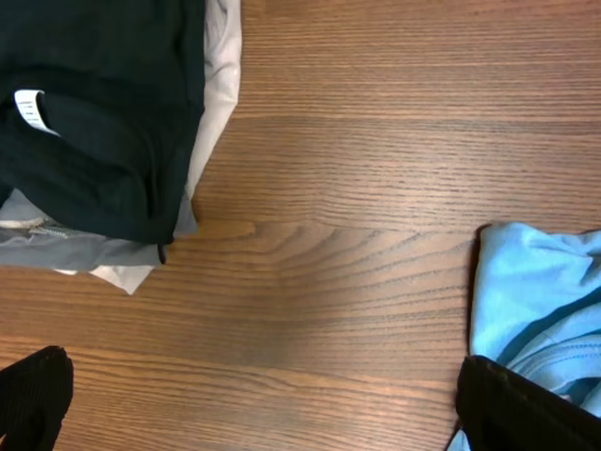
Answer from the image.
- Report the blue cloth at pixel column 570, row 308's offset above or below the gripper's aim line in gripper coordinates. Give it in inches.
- 4.4 in down
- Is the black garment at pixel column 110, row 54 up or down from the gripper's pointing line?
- up
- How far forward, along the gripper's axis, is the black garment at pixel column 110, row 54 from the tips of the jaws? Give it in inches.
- about 7.8 in
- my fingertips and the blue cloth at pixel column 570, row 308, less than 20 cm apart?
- no
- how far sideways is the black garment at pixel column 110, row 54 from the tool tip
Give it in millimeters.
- 96 mm to the left
